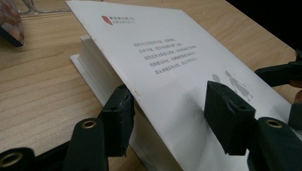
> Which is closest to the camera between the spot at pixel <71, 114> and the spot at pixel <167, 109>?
the spot at pixel <167, 109>
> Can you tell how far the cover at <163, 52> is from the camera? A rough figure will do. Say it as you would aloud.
thirteen centimetres
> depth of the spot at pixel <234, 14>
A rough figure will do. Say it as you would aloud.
forty centimetres
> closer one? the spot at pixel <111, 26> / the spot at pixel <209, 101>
the spot at pixel <209, 101>
